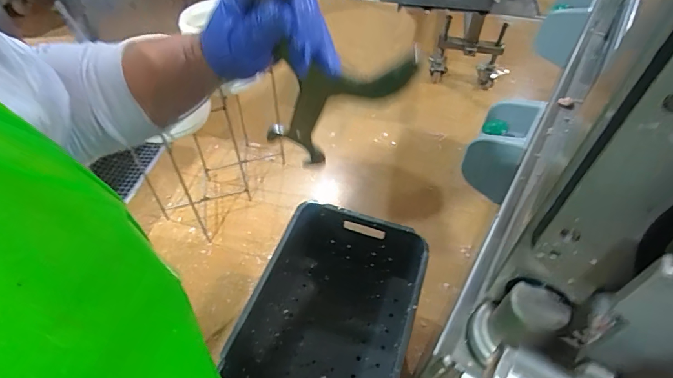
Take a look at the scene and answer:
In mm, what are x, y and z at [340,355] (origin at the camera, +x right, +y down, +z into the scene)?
(9, 441, 1088)

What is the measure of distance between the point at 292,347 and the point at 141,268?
3.095 feet

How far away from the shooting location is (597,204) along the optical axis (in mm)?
309

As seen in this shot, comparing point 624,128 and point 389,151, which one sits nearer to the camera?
point 624,128

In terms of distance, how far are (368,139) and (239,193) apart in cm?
65.4

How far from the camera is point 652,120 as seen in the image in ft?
0.83

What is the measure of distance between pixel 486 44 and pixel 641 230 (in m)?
1.97

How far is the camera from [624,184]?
0.948ft

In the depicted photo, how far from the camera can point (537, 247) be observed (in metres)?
0.37

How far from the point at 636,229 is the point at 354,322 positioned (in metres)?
0.93

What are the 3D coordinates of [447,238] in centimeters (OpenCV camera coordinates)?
(45.0, 20.1, 167.0)

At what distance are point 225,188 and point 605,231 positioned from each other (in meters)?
1.59

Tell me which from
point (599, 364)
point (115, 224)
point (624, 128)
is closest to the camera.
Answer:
point (115, 224)

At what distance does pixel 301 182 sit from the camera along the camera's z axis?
5.735ft

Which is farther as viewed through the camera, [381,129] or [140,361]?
[381,129]

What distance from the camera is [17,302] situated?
175 millimetres

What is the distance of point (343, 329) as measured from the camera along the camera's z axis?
1.14 meters

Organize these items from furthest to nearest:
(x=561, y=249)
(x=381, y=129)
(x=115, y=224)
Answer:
(x=381, y=129) > (x=561, y=249) > (x=115, y=224)

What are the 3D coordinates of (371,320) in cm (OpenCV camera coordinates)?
(9.7, 36.9, 114.9)

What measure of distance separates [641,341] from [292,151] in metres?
1.67

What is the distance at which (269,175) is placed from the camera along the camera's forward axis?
1789 mm

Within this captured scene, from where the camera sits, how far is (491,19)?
6.750ft

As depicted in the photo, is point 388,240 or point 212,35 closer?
point 212,35
